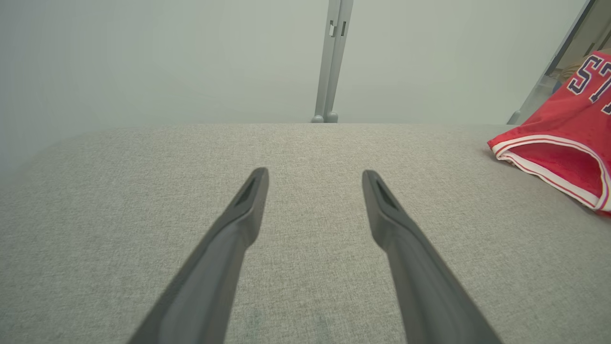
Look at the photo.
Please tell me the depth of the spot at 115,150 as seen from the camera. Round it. 0.30 m
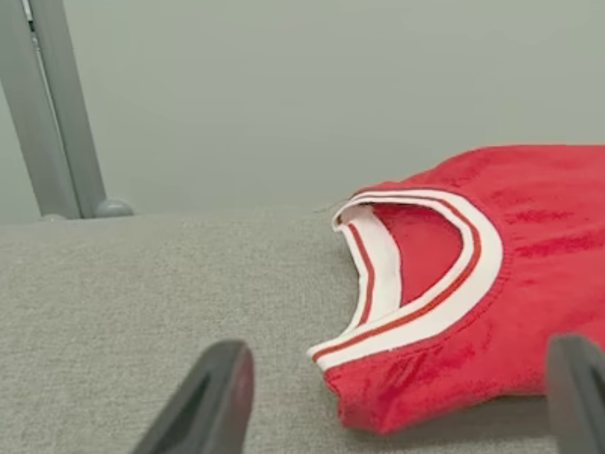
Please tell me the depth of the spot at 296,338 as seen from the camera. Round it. 0.34 m
